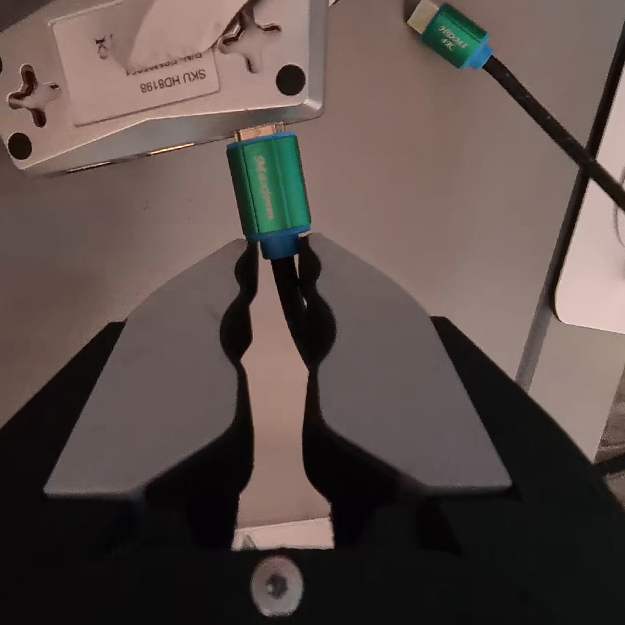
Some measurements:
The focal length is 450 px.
Query: Say which is more distant from the camera: pixel x=195, y=505 or pixel x=481, y=172.
Result: Pixel x=481, y=172
Query: What's the camera's distance to pixel x=608, y=279 in mm?
Result: 389 mm
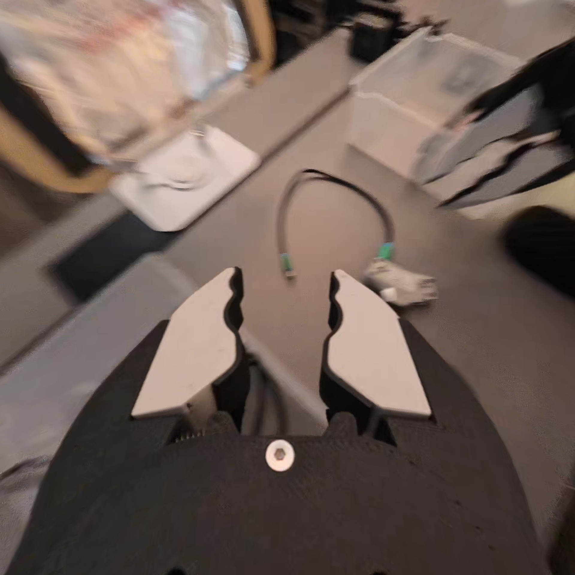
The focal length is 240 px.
Query: Say which is more distant from the camera: pixel x=12, y=522 or pixel x=499, y=237.
Result: Pixel x=499, y=237
Query: What's the camera's distance to pixel x=321, y=0 in mm?
Result: 1981 mm
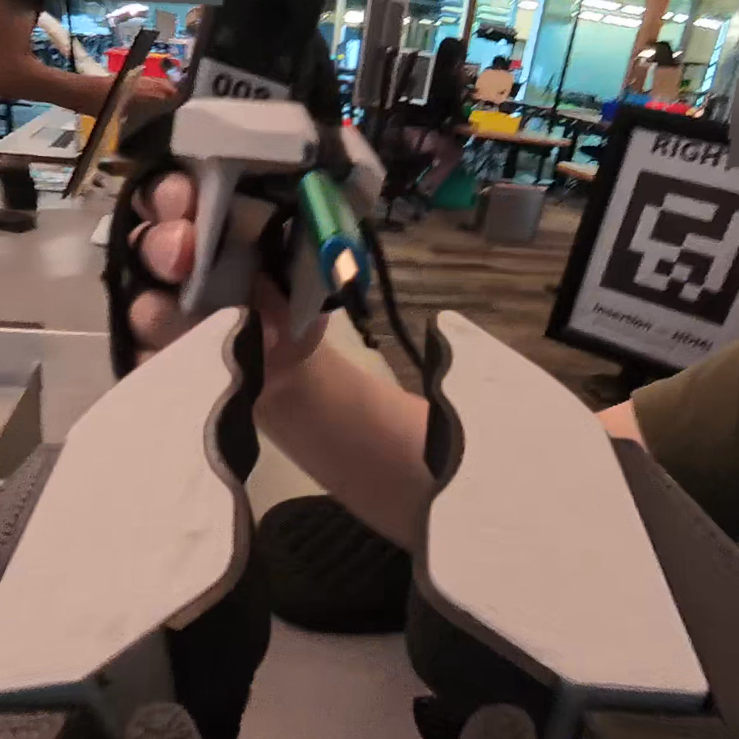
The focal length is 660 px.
Query: Say which is more distant from the camera: pixel x=393, y=564 or pixel x=109, y=662.
Result: Pixel x=393, y=564
Query: What's the camera's distance to pixel x=571, y=605 in mm?
Result: 71 mm
